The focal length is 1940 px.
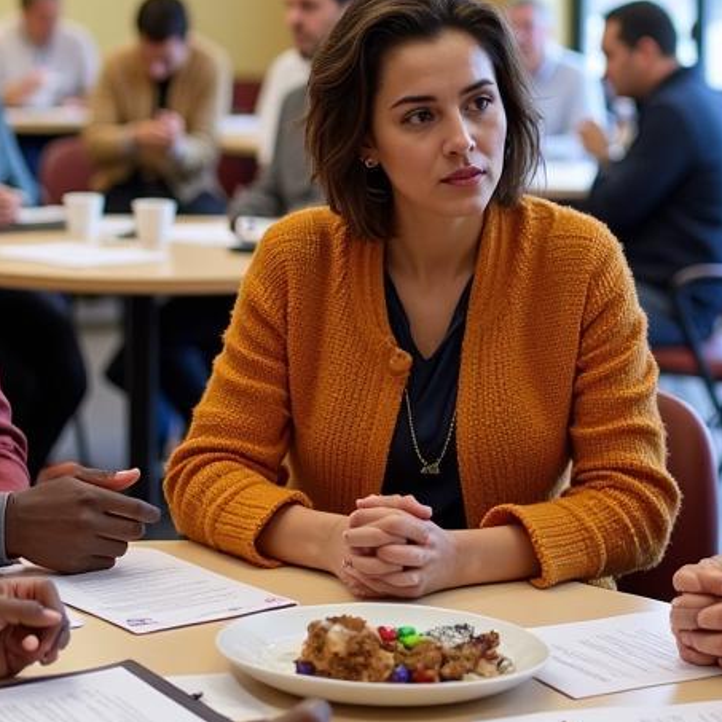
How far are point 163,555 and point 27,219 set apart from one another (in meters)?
3.05

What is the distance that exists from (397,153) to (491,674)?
35.9 inches

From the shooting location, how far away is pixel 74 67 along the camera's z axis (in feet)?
31.3

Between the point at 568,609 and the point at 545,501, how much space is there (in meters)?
0.34

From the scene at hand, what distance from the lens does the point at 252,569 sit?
217 cm

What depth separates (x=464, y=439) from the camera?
234cm

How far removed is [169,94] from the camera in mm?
6798

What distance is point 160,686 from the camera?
1703mm

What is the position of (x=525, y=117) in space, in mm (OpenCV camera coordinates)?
(214, -318, 2529)

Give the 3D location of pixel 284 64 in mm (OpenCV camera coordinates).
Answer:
(-255, -990, 6486)

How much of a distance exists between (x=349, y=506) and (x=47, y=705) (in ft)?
2.65

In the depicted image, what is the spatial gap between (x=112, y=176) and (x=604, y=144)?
5.95 feet

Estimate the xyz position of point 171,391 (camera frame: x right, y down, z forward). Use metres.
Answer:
(-0.54, 0.09, 5.57)

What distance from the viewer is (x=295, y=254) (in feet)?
8.01

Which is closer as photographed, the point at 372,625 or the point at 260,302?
the point at 372,625

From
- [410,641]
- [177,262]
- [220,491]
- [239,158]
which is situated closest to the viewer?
[410,641]

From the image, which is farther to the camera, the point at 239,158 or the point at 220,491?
the point at 239,158

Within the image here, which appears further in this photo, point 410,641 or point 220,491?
point 220,491

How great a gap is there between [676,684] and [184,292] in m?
2.57

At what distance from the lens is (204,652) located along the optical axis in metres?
1.84

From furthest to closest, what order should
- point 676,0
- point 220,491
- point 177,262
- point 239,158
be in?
point 676,0, point 239,158, point 177,262, point 220,491

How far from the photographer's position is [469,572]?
2106 mm

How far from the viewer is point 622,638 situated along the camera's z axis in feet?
6.31
